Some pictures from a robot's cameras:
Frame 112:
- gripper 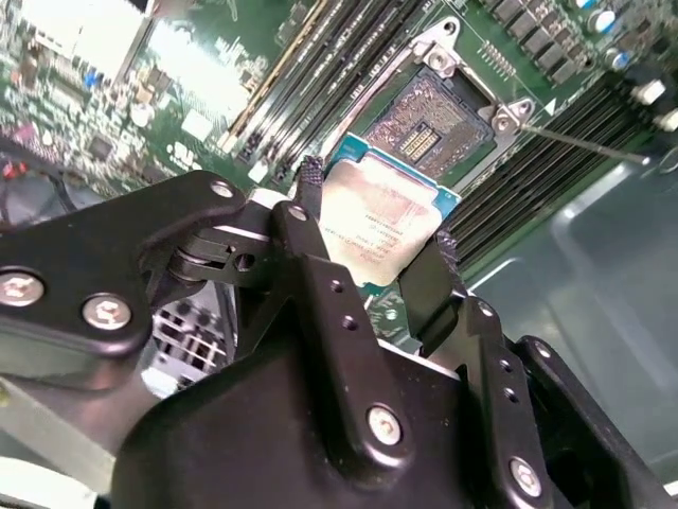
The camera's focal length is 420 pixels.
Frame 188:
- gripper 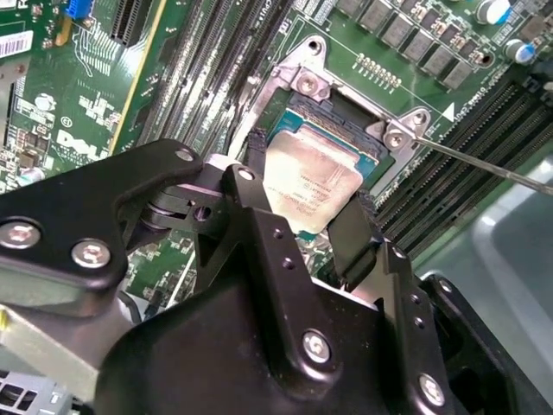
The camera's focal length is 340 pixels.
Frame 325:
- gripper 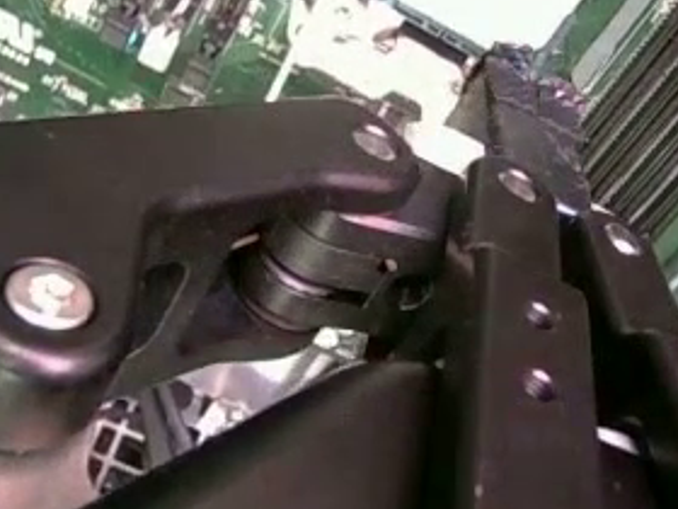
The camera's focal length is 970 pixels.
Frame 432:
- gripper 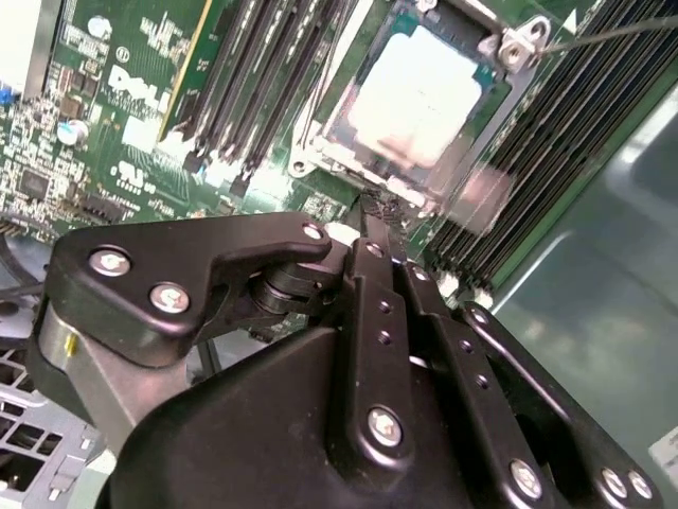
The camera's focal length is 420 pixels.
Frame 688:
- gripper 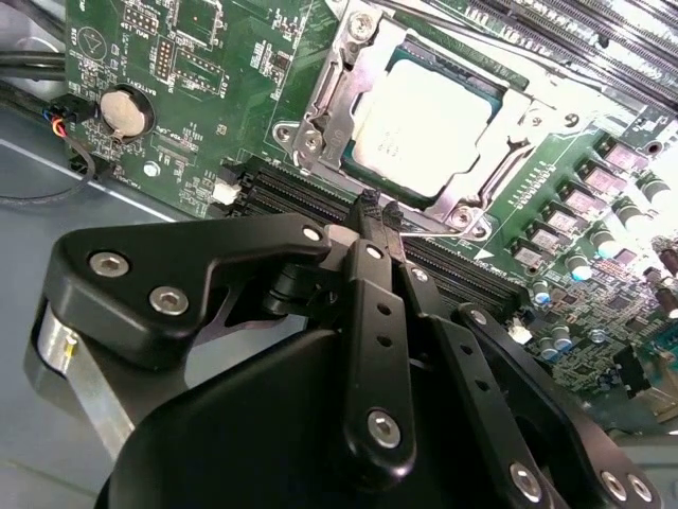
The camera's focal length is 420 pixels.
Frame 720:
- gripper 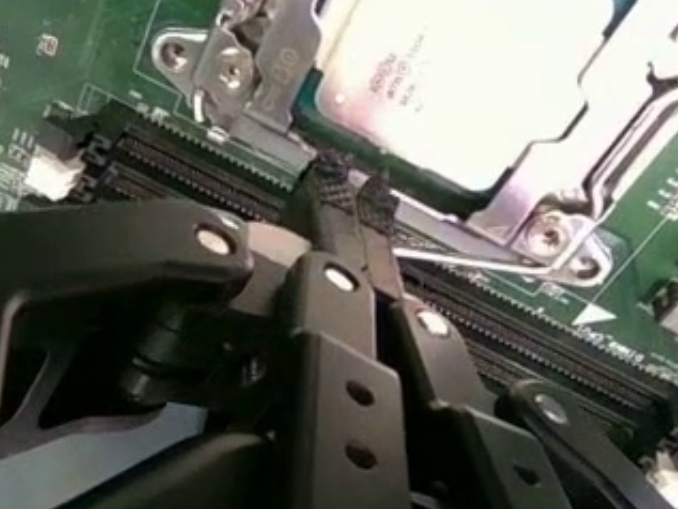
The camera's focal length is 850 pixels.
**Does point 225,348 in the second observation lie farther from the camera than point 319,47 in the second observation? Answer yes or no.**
No

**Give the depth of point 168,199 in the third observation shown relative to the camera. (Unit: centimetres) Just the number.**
8.9

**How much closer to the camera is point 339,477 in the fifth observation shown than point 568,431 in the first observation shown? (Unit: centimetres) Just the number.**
3.4

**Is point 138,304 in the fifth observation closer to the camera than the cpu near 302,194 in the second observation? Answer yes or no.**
Yes

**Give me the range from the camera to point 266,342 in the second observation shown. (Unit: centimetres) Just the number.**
6.5

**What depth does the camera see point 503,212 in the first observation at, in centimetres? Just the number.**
24.1

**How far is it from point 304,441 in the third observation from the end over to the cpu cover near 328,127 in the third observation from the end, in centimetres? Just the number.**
13.8

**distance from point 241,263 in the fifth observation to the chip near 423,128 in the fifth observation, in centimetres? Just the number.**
9.5

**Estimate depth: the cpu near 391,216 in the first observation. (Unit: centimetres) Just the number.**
14.2

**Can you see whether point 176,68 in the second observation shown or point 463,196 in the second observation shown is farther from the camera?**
point 463,196 in the second observation shown

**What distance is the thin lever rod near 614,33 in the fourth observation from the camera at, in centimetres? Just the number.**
12.7

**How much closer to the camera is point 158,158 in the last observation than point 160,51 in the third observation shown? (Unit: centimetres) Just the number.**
5.0

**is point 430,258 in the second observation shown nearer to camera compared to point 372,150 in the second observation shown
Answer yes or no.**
No

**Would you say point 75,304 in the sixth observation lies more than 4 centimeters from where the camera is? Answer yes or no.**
Yes

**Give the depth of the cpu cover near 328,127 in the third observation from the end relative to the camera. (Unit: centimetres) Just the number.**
17.5

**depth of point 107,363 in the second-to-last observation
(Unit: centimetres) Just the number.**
6.7

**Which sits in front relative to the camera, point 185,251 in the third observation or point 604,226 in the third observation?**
point 185,251 in the third observation

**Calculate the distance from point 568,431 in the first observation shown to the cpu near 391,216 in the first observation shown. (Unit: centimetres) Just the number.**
7.9

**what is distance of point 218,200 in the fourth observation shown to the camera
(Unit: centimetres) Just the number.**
19.5

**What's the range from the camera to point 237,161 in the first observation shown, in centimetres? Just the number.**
21.1

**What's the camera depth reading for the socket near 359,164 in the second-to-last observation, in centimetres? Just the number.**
17.0

